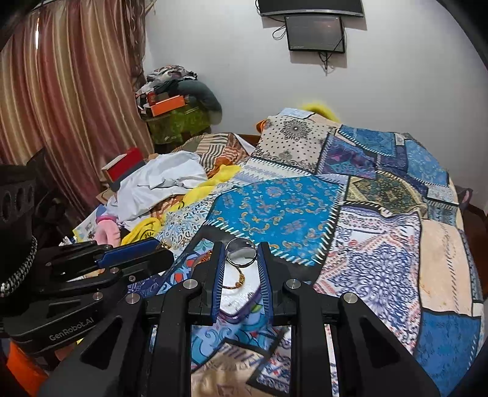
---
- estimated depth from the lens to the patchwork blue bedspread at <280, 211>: 33.5 cm
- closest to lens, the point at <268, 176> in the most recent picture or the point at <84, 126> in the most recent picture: the point at <268, 176> in the most recent picture
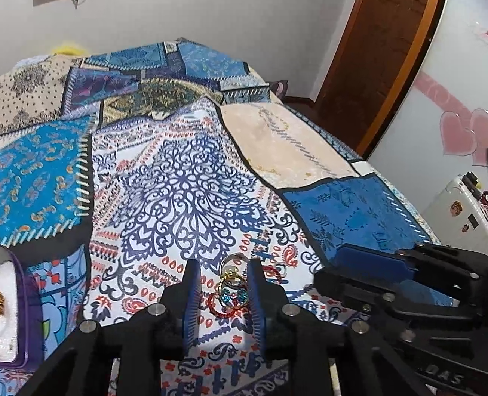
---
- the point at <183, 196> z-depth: 15.9 cm
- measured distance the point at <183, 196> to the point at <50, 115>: 43.8 cm
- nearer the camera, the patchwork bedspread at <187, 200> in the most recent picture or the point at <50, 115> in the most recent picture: the patchwork bedspread at <187, 200> in the most recent picture
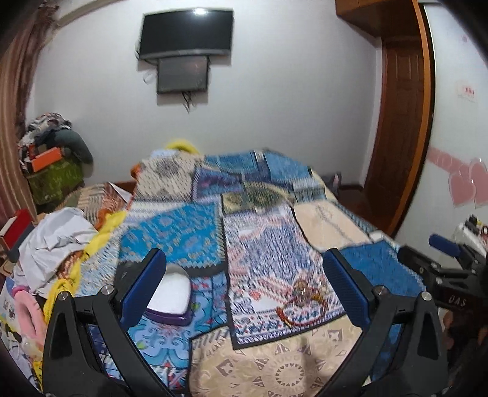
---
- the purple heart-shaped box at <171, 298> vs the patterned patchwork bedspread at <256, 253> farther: the patterned patchwork bedspread
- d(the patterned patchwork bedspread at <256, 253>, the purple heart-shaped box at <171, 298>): 15.4 cm
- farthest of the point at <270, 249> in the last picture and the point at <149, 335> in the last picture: the point at <270, 249> in the last picture
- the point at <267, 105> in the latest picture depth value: 145.2 cm
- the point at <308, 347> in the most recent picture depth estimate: 14.4 cm
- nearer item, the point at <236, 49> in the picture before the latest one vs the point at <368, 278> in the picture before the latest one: the point at <368, 278> in the picture before the latest one
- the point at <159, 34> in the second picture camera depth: 105.9 cm
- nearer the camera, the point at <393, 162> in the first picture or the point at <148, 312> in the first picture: the point at <148, 312> in the first picture
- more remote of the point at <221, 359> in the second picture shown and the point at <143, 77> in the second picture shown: the point at <143, 77> in the second picture shown
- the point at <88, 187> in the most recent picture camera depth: 83.9 cm
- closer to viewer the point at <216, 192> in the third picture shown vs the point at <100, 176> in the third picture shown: the point at <216, 192> in the third picture shown
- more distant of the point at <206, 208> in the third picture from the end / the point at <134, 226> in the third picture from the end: the point at <134, 226> in the third picture from the end
